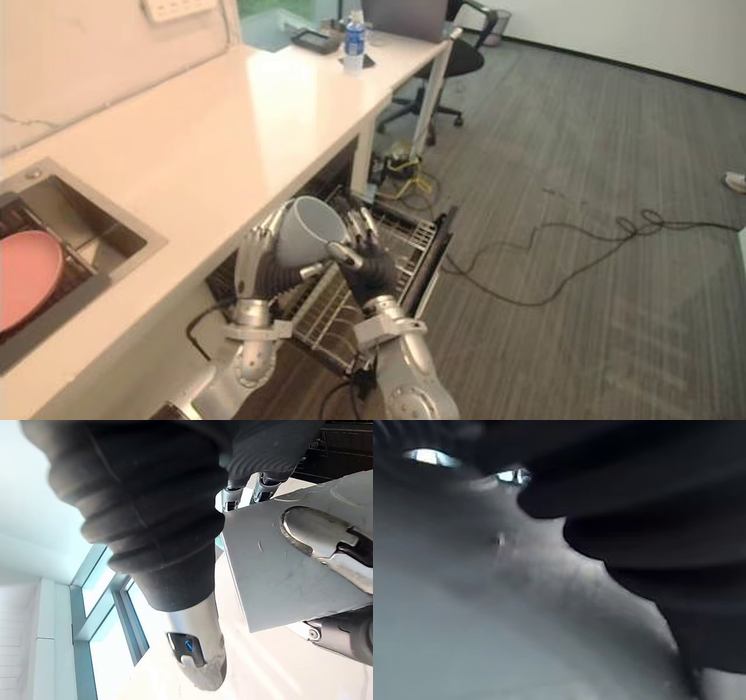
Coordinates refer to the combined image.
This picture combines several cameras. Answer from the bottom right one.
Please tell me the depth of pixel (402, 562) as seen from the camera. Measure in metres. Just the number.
0.069
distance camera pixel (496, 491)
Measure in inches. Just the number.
3.2
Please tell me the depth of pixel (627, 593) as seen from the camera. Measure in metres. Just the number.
0.093
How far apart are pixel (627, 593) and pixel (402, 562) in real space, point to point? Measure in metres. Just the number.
0.052
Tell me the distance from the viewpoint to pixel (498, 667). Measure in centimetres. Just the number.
7.0
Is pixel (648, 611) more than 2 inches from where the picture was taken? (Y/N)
Y
